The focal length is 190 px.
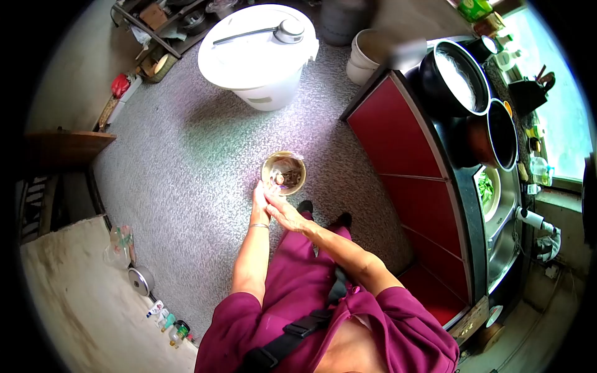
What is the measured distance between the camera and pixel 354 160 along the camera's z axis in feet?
4.091

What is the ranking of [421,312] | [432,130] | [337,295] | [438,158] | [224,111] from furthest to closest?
1. [224,111]
2. [438,158]
3. [432,130]
4. [337,295]
5. [421,312]

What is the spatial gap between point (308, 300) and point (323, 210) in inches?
38.91

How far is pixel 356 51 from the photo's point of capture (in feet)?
2.643

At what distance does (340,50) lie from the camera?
1105 millimetres

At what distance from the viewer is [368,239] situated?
1317mm

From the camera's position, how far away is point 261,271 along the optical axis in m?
0.399

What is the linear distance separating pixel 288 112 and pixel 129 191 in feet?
5.495

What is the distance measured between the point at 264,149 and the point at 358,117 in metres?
0.635

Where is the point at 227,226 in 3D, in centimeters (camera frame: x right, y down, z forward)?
(-58.5, 20.5, 130.1)

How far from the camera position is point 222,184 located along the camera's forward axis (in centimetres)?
125.0

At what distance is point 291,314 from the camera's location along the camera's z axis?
26.5 centimetres

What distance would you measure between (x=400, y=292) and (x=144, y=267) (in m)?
2.180

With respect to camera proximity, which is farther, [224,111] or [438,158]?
[224,111]

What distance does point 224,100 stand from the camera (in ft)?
3.803

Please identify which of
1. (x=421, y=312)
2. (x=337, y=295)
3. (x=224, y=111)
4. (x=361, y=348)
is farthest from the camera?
(x=224, y=111)

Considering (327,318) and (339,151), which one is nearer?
(327,318)

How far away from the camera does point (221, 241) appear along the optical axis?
1317mm

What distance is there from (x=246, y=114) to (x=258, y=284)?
1.175 metres

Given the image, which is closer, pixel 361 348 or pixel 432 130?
pixel 361 348

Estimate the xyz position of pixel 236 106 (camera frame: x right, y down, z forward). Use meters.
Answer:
(-0.505, -0.656, 1.160)

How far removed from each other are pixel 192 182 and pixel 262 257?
3.706 ft

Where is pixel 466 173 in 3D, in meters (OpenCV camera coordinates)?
(0.533, -0.086, 0.467)
